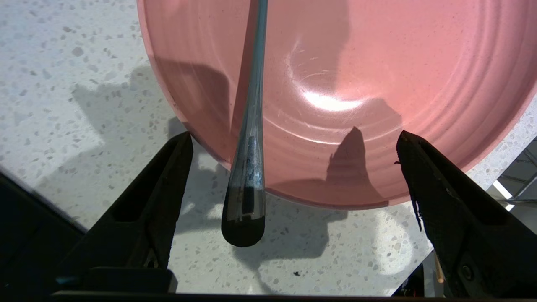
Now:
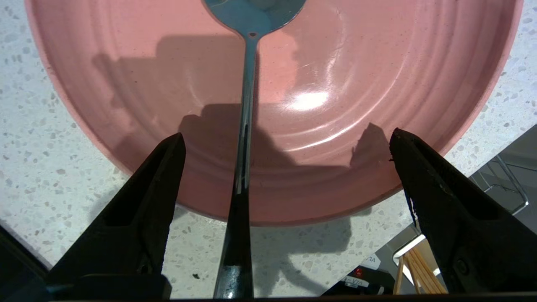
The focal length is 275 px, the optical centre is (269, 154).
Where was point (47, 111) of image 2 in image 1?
[146, 139]
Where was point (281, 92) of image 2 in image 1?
[361, 91]
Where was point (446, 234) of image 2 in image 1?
on the gripper
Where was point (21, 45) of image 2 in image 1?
[118, 81]
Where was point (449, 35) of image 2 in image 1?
[500, 22]
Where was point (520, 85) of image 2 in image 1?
out of view
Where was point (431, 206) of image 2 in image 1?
on the gripper
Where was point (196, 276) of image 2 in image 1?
[297, 271]
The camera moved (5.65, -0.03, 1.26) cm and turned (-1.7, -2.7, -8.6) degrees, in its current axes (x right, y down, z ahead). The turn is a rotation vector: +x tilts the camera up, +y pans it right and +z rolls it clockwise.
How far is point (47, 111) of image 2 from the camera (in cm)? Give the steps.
Same point in image 1: (146, 139)
Lens distortion: small
Corrected for the turn = (146, 139) rotated by (1.7, 2.7, 8.6) degrees = (165, 114)
Disparity in x = 165 − 47 = 118 px
Pixels from centre = 165 − 269 = -104 px
Depth = (focal length × move right − pixels from centre × move ahead) ÷ disparity = (275 × 5.65 − (-104) × 1.26) ÷ 118 = (1553.75 − (-131.04)) ÷ 118 = 1684.79 ÷ 118 = 14.3 cm
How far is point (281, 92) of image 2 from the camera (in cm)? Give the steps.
Same point in image 1: (361, 91)
Lens distortion: small
Corrected for the turn = (361, 91) rotated by (1.7, 2.7, 8.6) degrees = (386, 97)
Disparity in x = 386 − 281 = 105 px
Pixels from centre = 386 − 269 = 117 px
Depth = (focal length × move right − pixels from centre × move ahead) ÷ disparity = (275 × 5.65 − 117 × 1.26) ÷ 105 = (1553.75 − 147.42) ÷ 105 = 1406.33 ÷ 105 = 13.4 cm
